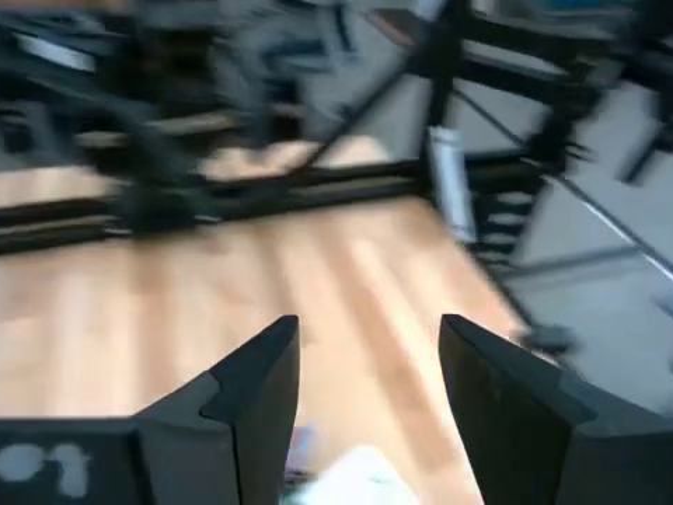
How far into the scene is the point at (6, 248), counting from the camera, in millimetres? Digits only.
521

what is distance of the point at (516, 191) to the camera
Give it in millimetres. Digits only.
727

Estimate depth: the point at (328, 348). Give it in millimetres. Digits only.
456

Compute the depth of the point at (623, 247) in camera coordinates. Give it in millimetres. Digits only.
1990

Camera distance of the point at (325, 206), in millimetres? Digits only.
635

Give an estimate of the distance between the point at (124, 146) and the point at (516, 191). Give it in millimetres. Digits only.
586

